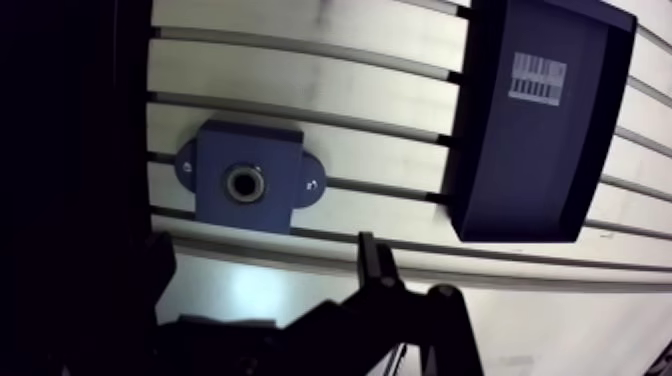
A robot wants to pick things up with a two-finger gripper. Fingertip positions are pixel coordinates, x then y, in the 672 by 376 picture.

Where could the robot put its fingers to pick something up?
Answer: [[193, 165], [307, 182]]

